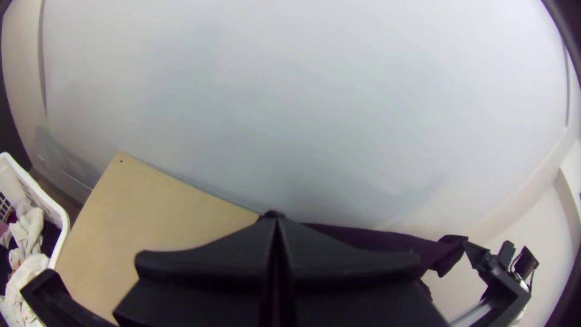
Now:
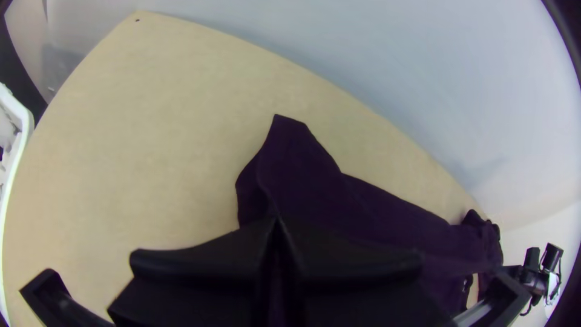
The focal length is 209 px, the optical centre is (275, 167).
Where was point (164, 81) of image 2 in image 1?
[144, 210]
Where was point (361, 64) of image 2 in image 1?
[247, 191]
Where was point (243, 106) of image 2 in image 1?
[181, 224]
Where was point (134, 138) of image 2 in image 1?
[134, 239]
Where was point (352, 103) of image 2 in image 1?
[243, 214]
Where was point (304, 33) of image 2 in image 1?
[212, 179]
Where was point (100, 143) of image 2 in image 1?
[118, 239]
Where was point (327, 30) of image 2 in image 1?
[224, 177]
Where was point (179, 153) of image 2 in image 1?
[155, 247]
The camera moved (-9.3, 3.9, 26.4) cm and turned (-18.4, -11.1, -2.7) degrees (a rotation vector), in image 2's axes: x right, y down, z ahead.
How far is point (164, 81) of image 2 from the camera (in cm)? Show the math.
In image 1: (144, 210)
Lens distortion: too large to triangulate
Depth ≈ 18.7 cm
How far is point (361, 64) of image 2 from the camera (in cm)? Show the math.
In image 1: (247, 191)
Lens distortion: too large to triangulate
Depth ≈ 25.7 cm
